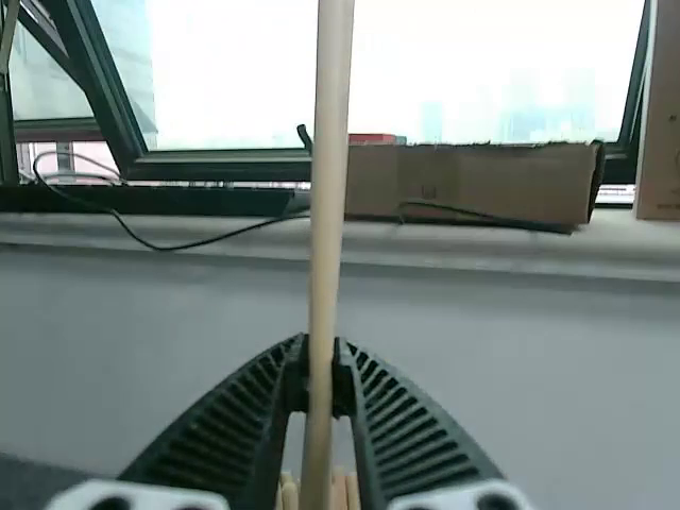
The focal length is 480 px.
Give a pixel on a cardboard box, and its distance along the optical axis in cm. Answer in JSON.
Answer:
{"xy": [468, 181], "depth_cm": 31.8}

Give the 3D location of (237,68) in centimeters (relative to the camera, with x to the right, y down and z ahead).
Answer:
(-18.5, -30.1, 77.2)

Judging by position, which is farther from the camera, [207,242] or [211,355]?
[211,355]

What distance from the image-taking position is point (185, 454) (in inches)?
3.33

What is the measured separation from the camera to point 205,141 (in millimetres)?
858

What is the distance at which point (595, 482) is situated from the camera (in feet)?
1.15

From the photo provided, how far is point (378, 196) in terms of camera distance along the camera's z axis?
344 mm

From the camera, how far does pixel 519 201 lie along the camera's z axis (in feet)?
1.02

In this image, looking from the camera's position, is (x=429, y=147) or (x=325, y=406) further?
(x=429, y=147)

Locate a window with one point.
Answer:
[372, 64]

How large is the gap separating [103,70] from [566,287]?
2.509 feet

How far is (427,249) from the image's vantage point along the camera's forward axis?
0.33m

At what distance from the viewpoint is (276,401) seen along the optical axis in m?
0.10

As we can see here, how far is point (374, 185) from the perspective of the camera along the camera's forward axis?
1.124 ft

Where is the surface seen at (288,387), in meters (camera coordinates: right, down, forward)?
(-0.015, 0.031, 0.113)

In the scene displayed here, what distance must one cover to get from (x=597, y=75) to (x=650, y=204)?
364 mm

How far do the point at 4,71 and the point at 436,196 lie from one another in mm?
633

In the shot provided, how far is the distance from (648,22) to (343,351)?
67.2cm

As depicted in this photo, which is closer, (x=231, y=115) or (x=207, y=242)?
(x=207, y=242)
